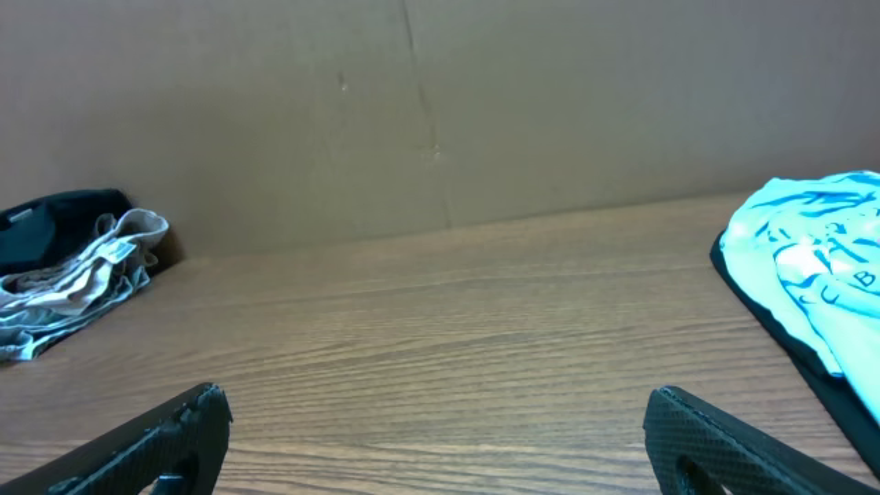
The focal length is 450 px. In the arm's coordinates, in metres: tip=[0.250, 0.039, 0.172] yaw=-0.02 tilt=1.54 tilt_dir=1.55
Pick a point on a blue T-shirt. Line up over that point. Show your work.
Blue T-shirt: pixel (821, 253)
Going straight down, the gripper lands: below the picture
Error right in the picture ≈ 0.300 m
Error up in the picture ≈ 0.266 m
Picture right, in the arm's axes = (cos(yaw), sin(yaw)) = (cos(-0.02), sin(-0.02)) = (1.000, -0.020)
Picture up, in the arm's axes = (-sin(yaw), cos(yaw)) = (0.020, 1.000)
Move = error right × picture right + error up × picture up = 0.300 × (1.000, -0.020) + 0.266 × (0.020, 1.000) = (0.305, 0.260) m
Goal = tip + move = (0.250, 0.039) + (0.305, 0.260) = (0.555, 0.299) m
Length of the move = √(0.305² + 0.260²) = 0.401 m
Lined up to begin with (within 0.02 m)? 0.401 ≥ 0.02, so no
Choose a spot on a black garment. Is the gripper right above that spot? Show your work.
Black garment: pixel (822, 382)
Going straight down, the gripper lands: below the picture
Error right in the picture ≈ 0.216 m
Error up in the picture ≈ 0.147 m
Picture right, in the arm's axes = (cos(yaw), sin(yaw)) = (cos(-0.02), sin(-0.02)) = (1.000, -0.020)
Picture up, in the arm's axes = (-sin(yaw), cos(yaw)) = (0.020, 1.000)
Move = error right × picture right + error up × picture up = 0.216 × (1.000, -0.020) + 0.147 × (0.020, 1.000) = (0.219, 0.143) m
Goal = tip + move = (0.250, 0.039) + (0.219, 0.143) = (0.469, 0.182) m
Length of the move = √(0.219² + 0.143²) = 0.262 m
Lined up (within 0.02 m)? 0.262 ≥ 0.02, so no
